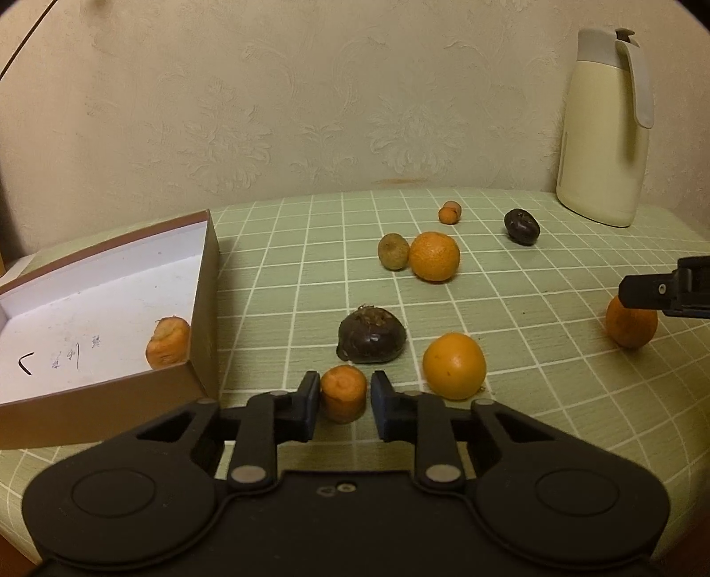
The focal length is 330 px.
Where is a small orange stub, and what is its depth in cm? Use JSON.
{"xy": [343, 395], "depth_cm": 13.9}
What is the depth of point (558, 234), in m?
0.312
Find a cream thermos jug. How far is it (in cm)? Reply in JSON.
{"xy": [601, 133], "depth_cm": 27.7}
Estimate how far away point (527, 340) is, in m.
0.192
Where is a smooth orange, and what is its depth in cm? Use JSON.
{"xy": [454, 365], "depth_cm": 15.0}
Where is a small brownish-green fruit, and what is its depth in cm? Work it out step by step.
Location: (393, 251)
Edges: (393, 233), (393, 271)
Size in pixels = 271 - 233 = 38 px
Physical size: about 3.0 cm
Depth = focal length * physical size / size in pixels = 330 * 3.0 / 38 = 26.1 cm
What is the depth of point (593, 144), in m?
0.293
